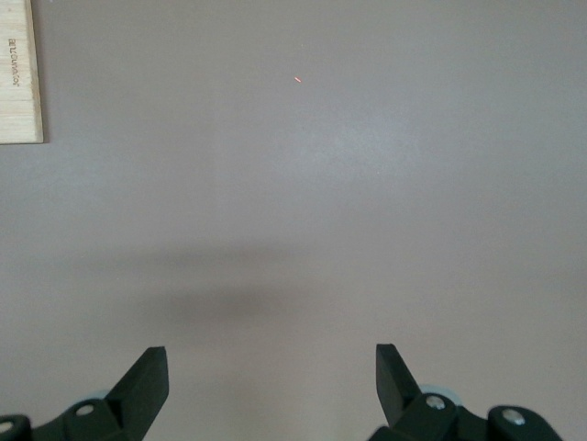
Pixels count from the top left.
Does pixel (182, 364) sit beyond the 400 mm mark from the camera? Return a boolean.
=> True
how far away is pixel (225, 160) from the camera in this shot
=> Roughly 573 mm.
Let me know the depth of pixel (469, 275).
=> Roughly 587 mm.
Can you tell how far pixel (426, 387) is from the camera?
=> Roughly 603 mm.
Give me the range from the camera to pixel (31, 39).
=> Roughly 554 mm.
